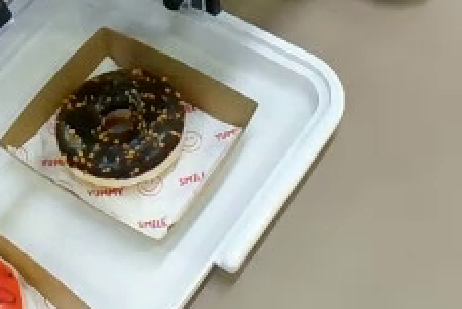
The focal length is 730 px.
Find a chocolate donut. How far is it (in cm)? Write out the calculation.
Position in the image: (120, 126)
Edge pixels: (57, 127), (182, 127)
Size in the image = 182 - 57 = 125 px
Real size ≈ 9.0 cm
Distance from the camera = focal length × real size / size in the image = 730 × 9.0 / 125 = 52.6 cm
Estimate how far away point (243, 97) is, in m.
0.52
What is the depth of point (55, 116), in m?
0.54
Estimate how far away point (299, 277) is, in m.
0.49
